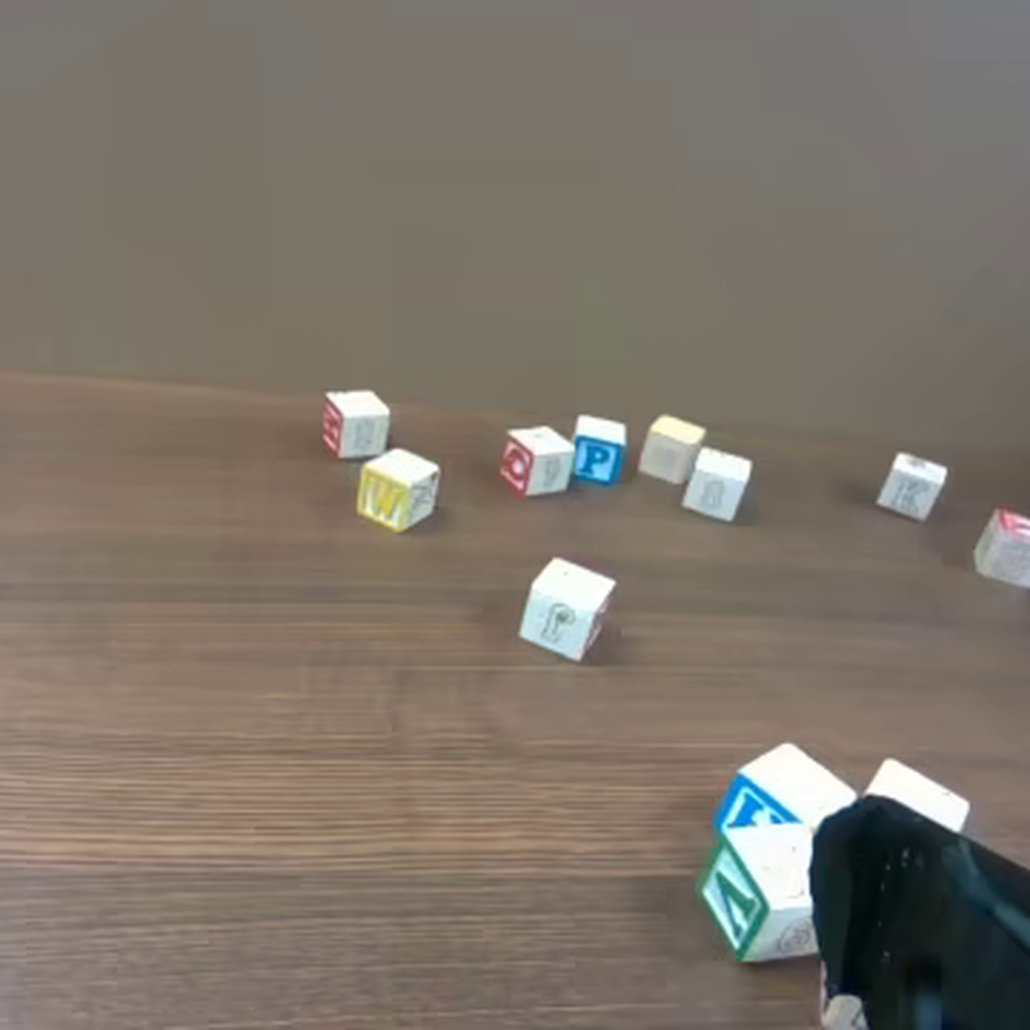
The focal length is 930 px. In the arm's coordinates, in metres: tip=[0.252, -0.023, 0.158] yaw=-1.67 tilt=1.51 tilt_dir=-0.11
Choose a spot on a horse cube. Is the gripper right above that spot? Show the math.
Horse cube: at (756, 882)
Spot straight below the gripper: below the image
Gap right in the image ~ 0.132 m
Gap up in the image ~ 0.124 m
Image right, in the arm's axes = (cos(yaw), sin(yaw)) = (cos(-1.67), sin(-1.67)) = (-0.099, -0.995)
Image up, in the arm's axes = (-sin(yaw), cos(yaw)) = (0.995, -0.099)
Move = gap right * image right + gap up * image up = 0.132 * (-0.099, -0.995) + 0.124 * (0.995, -0.099) = (0.110, -0.144) m
Target = tip + move = (0.252, -0.023) + (0.110, -0.144) = (0.362, -0.167) m
Distance to move = sqrt(0.110**2 + (-0.144)**2) = 0.181 m
Lined up (within 0.02 m)? 0.181 >= 0.02, so no
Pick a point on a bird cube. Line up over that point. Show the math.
Bird cube: at (401, 482)
Spot straight below the gripper: below the image
Gap right in the image ~ 0.024 m
Gap up in the image ~ 0.354 m
Image right, in the arm's axes = (cos(yaw), sin(yaw)) = (cos(-1.67), sin(-1.67)) = (-0.099, -0.995)
Image up, in the arm's axes = (-sin(yaw), cos(yaw)) = (0.995, -0.099)
Move = gap right * image right + gap up * image up = 0.024 * (-0.099, -0.995) + 0.354 * (0.995, -0.099) = (0.350, -0.059) m
Target = tip + move = (0.252, -0.023) + (0.350, -0.059) = (0.602, -0.082) m
Distance to move = sqrt(0.350**2 + (-0.059)**2) = 0.355 m
Lined up before the move (within 0.02 m)? 0.355 >= 0.02, so no
